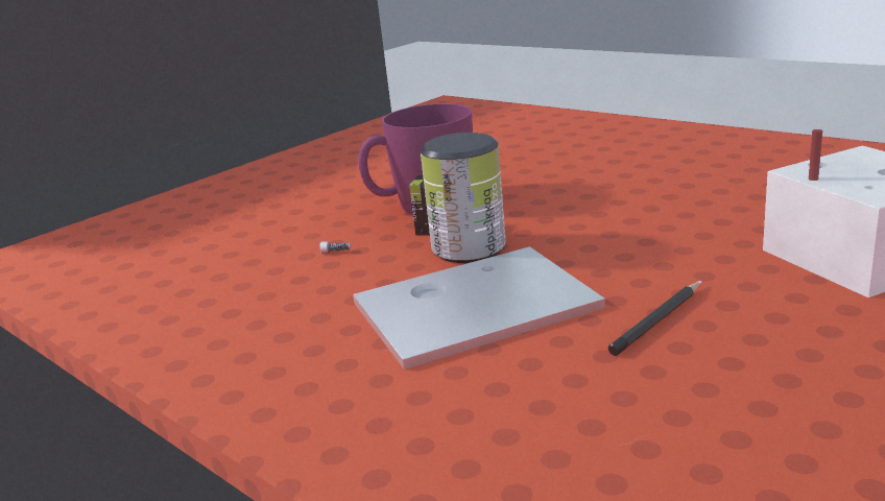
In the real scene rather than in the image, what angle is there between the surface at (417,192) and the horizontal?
Approximately 90 degrees

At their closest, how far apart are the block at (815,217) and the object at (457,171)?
Approximately 23.7 cm

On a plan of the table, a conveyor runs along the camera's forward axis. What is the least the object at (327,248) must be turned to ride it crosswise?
Approximately 7 degrees

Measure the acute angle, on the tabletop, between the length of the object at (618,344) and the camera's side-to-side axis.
Approximately 47 degrees

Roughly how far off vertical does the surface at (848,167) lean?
Approximately 90 degrees

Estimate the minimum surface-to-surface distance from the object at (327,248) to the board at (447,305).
Approximately 11.1 cm

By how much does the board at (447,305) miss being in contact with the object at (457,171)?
Approximately 1.2 cm

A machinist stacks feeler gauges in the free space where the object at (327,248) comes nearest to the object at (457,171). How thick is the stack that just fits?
Approximately 8.5 cm

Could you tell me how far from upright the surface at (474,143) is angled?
Approximately 90 degrees

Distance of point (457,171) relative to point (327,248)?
Approximately 17.4 cm

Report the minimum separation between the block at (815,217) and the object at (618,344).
Approximately 9.1 cm

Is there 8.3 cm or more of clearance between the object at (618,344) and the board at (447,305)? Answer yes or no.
No

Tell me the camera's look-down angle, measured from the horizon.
Approximately 23 degrees

